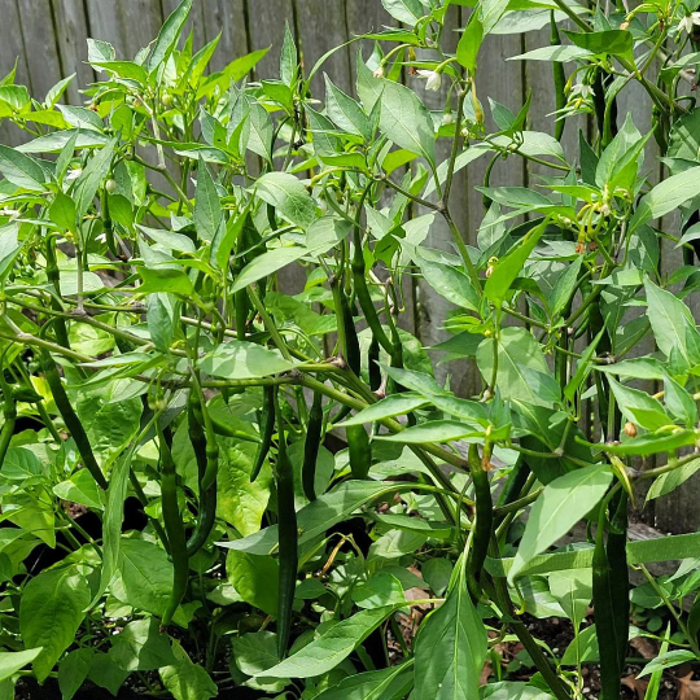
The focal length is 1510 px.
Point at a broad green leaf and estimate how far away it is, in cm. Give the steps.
Pixel: (318, 515)
Edges: (222, 546), (408, 484)
Span in the image = sqrt((408 - 222)**2 + (546 - 484)**2) = 196 px
Physical span ~ 11.1 cm
Distance from the camera = focal length * physical span / span in the image = 1510 * 11.1 / 196 = 85.5 cm
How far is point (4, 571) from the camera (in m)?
1.078
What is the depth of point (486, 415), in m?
0.718
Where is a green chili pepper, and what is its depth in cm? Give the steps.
Pixel: (285, 536)
Edges: (275, 390), (285, 652)
Span in the image = sqrt((285 - 275)**2 + (652 - 390)**2) = 262 px
Physical span ~ 14.5 cm
Distance from the camera = focal length * physical span / span in the image = 1510 * 14.5 / 262 = 83.6 cm
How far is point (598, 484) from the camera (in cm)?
66.1
